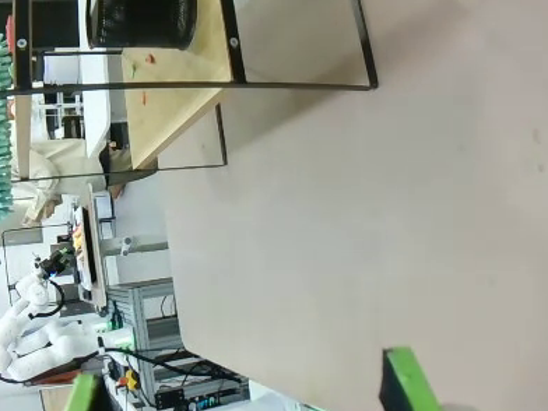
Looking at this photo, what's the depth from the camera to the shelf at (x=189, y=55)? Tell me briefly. I'd estimate 0.505 m.
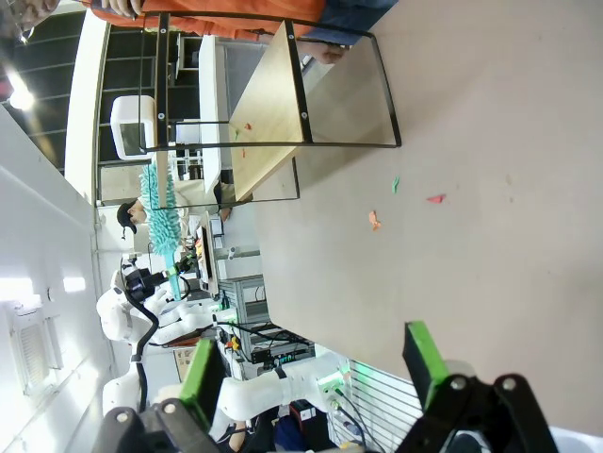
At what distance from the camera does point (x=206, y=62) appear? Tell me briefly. It's about 2.016 m away.
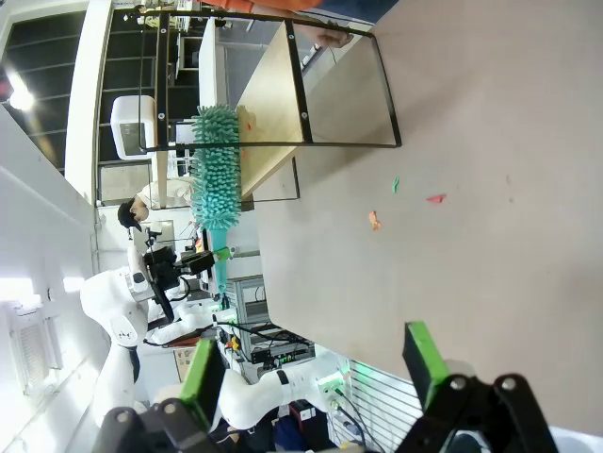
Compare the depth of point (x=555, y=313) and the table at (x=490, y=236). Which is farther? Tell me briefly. The table at (x=490, y=236).
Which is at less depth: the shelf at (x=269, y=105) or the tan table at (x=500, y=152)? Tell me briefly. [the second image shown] I'd say the tan table.
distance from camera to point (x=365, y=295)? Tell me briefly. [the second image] Roughly 0.614 m.
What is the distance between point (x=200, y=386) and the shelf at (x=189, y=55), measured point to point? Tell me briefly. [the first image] Just about 2.316 m.
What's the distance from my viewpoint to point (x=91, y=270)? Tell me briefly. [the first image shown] It's about 2.284 m away.
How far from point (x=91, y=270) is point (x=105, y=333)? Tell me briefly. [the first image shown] Estimated: 0.449 m.
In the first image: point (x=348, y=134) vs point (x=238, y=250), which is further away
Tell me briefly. Point (x=238, y=250), I'd say.
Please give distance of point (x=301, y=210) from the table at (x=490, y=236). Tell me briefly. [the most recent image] Estimated: 0.540 m.
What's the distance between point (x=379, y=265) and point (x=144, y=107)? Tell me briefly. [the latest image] Approximately 0.458 m.
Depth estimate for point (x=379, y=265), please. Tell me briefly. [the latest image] Maybe 0.569 m.
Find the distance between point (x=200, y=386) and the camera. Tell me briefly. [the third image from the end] Its depth is about 2.515 m.
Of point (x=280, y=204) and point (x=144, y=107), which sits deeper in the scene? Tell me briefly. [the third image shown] The farther one is point (x=280, y=204).
